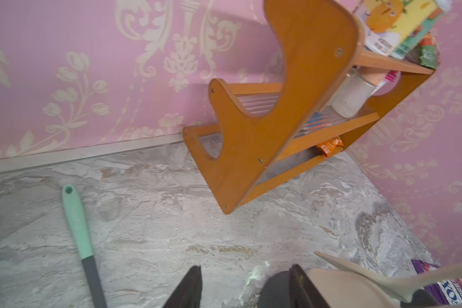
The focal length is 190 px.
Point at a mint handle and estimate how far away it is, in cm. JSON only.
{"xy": [74, 208], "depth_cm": 25.9}
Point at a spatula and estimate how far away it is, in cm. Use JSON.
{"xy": [401, 288], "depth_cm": 17.7}
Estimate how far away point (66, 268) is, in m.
0.23
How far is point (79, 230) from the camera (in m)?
0.25
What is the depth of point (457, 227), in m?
0.55
